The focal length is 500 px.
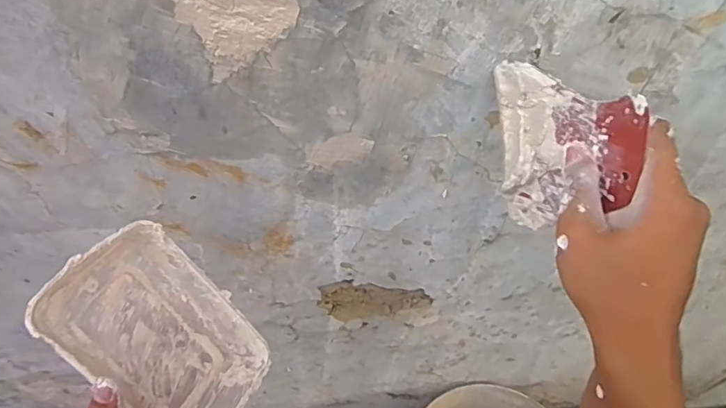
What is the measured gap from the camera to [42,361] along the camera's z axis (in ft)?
2.387

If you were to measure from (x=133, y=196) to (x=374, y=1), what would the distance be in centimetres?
26.5

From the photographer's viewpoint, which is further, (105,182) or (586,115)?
(105,182)

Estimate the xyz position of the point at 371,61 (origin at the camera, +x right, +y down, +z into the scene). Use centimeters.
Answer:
(0.5, -9.4, 32.6)

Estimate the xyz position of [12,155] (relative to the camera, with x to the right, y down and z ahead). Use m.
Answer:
(-0.260, -0.036, 0.361)

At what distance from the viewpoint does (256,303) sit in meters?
0.606

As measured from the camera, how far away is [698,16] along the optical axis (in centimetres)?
31.9

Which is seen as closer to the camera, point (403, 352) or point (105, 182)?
point (105, 182)

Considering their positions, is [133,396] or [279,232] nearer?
[133,396]

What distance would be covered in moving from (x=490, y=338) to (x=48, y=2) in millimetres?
711

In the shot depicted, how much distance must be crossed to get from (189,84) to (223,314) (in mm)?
205

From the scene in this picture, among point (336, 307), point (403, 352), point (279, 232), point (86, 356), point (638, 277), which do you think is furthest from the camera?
point (403, 352)

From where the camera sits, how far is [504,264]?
0.584 metres

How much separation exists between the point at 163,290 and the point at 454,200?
0.268 metres

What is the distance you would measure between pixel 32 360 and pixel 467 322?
62.5cm

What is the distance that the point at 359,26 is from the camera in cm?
30.2

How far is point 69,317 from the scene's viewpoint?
1.218ft

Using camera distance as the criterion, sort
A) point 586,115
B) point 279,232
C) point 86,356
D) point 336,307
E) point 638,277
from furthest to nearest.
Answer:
point 336,307 → point 279,232 → point 86,356 → point 586,115 → point 638,277

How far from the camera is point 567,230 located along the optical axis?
292 millimetres

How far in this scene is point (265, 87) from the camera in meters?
0.333

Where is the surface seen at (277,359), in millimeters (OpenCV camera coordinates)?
(-132, 237, 769)

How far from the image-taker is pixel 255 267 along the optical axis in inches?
21.11

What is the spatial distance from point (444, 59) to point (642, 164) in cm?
13.4
